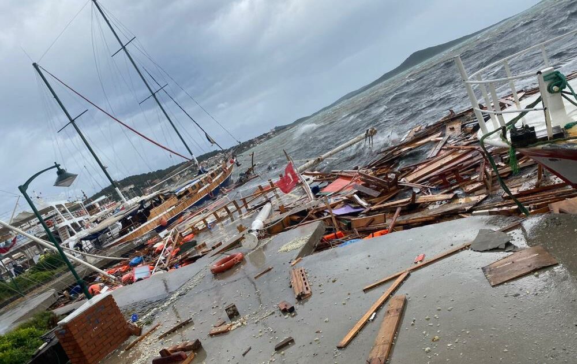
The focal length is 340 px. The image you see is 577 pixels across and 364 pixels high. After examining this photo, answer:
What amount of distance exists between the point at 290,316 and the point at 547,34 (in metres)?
41.0

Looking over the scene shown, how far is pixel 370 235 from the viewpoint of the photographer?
302 inches

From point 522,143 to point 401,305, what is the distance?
307 cm

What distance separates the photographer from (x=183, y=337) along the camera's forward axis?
5461 mm

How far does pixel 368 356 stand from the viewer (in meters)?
3.30

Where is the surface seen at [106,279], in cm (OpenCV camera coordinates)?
(-856, 457, 1584)

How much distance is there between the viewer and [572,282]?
317 centimetres

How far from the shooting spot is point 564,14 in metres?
38.6

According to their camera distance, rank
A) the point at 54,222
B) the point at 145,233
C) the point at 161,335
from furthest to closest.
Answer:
the point at 54,222, the point at 145,233, the point at 161,335

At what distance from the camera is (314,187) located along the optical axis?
48.1ft

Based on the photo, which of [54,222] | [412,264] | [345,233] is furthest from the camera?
[54,222]

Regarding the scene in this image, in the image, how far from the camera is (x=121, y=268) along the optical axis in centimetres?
1748

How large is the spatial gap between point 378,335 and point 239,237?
22.7ft

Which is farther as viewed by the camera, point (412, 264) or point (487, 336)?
point (412, 264)

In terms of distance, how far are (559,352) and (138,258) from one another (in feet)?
61.1

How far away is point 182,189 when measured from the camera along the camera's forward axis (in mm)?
33125

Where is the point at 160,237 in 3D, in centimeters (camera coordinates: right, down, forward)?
(-913, 393, 2405)

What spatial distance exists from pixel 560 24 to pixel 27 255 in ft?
183

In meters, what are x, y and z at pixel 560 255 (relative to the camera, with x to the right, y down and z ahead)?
(2.90, 0.78, 3.59)

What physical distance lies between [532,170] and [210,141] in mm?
35384

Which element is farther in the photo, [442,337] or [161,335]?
[161,335]

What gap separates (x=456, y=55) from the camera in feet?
20.7

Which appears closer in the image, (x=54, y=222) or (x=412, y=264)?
(x=412, y=264)
